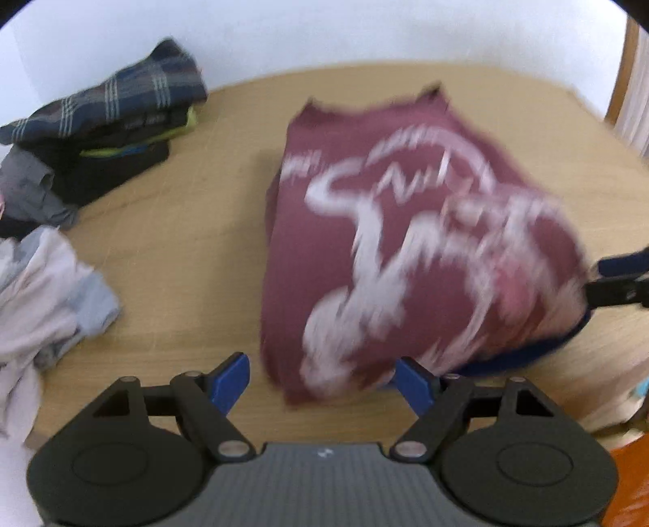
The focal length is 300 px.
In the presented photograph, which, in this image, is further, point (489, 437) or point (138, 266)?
point (138, 266)

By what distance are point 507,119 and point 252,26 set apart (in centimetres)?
60.7

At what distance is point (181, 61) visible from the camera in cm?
50.1

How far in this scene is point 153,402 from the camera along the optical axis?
8.0 cm

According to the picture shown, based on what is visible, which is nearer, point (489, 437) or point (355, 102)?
point (489, 437)

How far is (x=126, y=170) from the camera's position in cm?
47.4

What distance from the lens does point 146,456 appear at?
4.9 cm

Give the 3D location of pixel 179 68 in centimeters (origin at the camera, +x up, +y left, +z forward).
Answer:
(47.0, 32.5, 49.4)

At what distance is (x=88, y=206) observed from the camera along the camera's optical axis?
0.468 m

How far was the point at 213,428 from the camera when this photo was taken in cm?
6.5

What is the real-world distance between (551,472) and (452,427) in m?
0.031

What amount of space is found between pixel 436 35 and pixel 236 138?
1.902 ft

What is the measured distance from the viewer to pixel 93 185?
1.499 ft

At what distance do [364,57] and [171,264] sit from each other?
674 mm

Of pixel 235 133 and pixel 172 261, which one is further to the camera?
pixel 235 133

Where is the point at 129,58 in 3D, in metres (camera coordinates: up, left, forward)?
(0.585, 0.521, 0.508)

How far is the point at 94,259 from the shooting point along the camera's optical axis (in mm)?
390

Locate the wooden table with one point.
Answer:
(183, 243)
